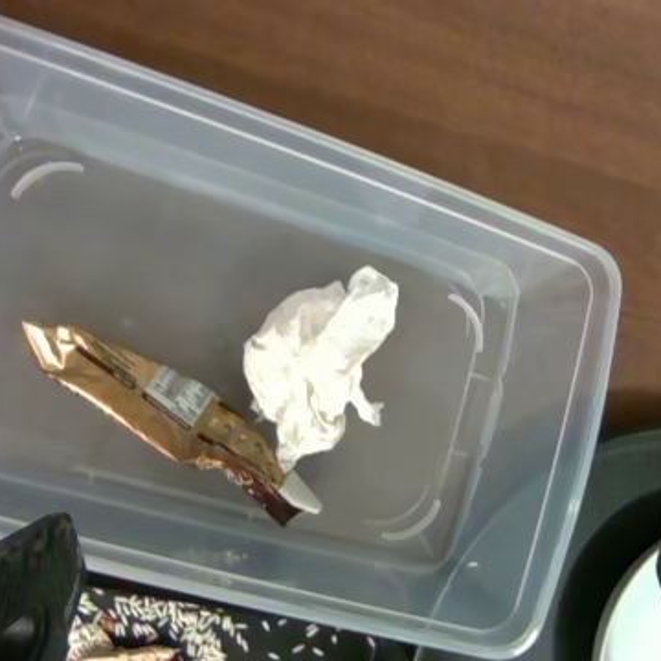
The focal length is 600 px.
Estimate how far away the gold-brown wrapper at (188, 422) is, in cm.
28.6
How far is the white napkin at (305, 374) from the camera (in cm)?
30.6
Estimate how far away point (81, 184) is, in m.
0.324
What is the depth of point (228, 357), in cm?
33.2
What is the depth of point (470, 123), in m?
0.382
